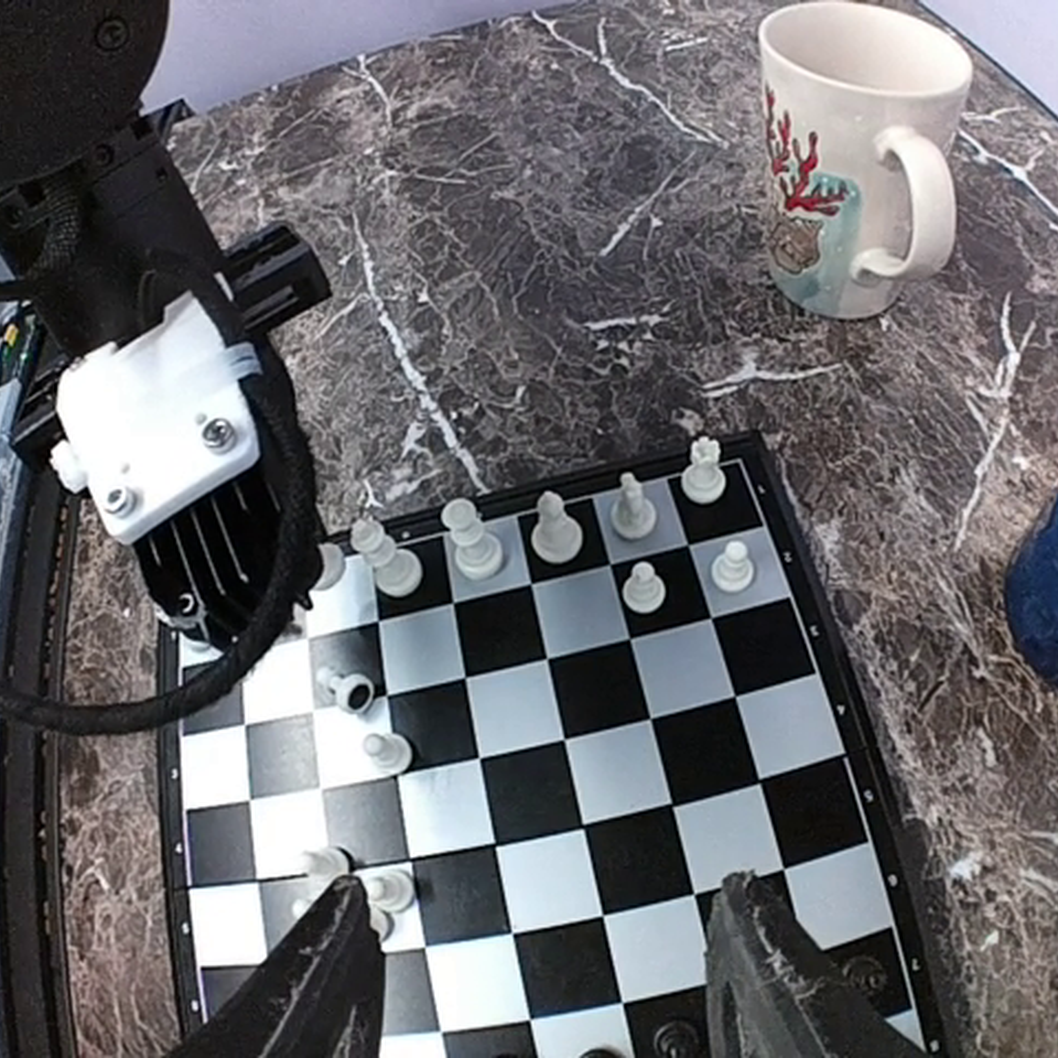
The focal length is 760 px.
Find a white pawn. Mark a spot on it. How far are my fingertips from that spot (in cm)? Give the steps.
Where the fingertips would meet: pixel (544, 914), depth ≈ 9.4 cm
White pawn: pixel (558, 530), depth ≈ 29.0 cm
Ahead = object depth - fingertip depth = 29.0 - 9.4 = 19.6 cm
Right of the fingertips ≈ 0.6 cm
Down from the fingertips ≈ -5.2 cm
Total distance = √(ahead² + right² + down²) = √(19.6² + 0.6² + (-5.2)²) = 20.3 cm
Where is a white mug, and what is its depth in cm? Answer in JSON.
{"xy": [862, 175], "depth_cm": 26.8}
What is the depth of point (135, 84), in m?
0.099
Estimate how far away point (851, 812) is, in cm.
23.5
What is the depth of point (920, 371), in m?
0.333
